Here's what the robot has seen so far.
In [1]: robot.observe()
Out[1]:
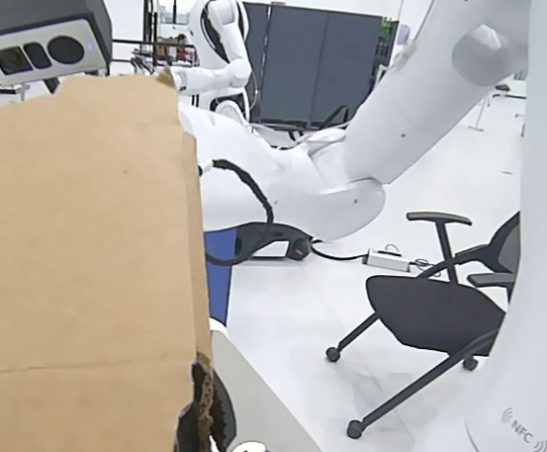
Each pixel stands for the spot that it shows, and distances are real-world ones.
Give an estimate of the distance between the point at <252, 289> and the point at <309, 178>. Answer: 200.7 centimetres
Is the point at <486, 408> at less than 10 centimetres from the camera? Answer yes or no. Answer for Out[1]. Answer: no
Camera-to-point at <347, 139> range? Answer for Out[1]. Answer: 49.7 centimetres
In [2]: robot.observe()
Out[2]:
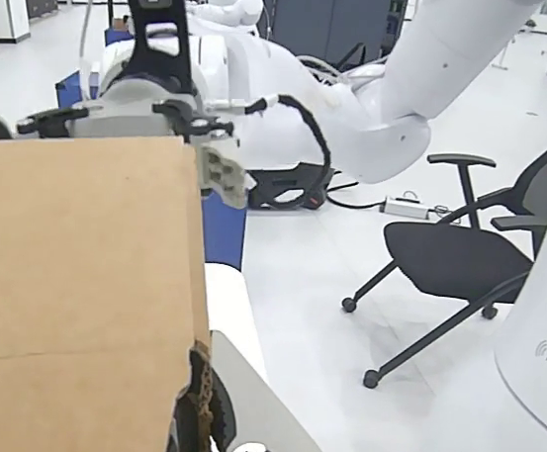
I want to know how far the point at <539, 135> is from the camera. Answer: 480.3 centimetres
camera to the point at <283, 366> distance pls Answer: 160.5 centimetres
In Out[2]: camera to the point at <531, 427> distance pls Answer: 32.1 centimetres
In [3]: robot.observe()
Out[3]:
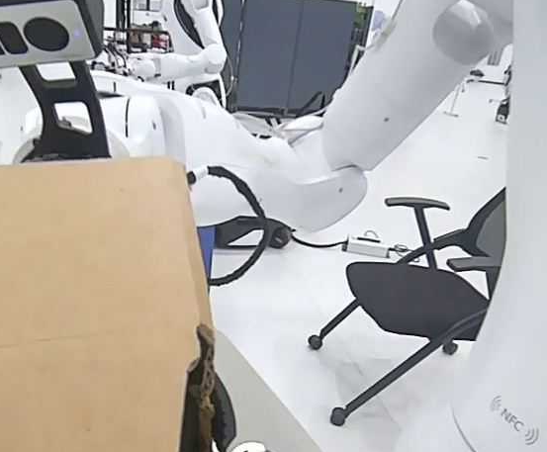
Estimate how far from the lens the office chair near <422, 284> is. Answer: 167.7 centimetres
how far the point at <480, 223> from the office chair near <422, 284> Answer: 32.5 centimetres
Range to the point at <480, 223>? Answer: 181.1 centimetres
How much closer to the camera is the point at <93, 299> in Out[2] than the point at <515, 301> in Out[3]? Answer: 23.8 centimetres
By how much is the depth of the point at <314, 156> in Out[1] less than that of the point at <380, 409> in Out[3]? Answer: 115.8 centimetres
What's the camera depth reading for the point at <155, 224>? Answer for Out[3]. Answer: 10.5 centimetres
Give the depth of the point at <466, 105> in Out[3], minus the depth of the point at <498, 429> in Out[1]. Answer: 698.8 centimetres
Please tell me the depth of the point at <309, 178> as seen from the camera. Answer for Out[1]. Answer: 47.9 centimetres
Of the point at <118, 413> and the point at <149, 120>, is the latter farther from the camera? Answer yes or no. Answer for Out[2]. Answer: yes
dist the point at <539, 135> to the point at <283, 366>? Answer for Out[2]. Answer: 413.7 centimetres
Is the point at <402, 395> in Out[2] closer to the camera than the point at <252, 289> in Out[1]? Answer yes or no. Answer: yes
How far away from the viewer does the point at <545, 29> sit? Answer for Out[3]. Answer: 28.5 centimetres
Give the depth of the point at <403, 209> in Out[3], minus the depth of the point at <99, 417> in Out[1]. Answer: 383.7 centimetres
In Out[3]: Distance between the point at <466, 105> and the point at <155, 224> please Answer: 782.6 centimetres
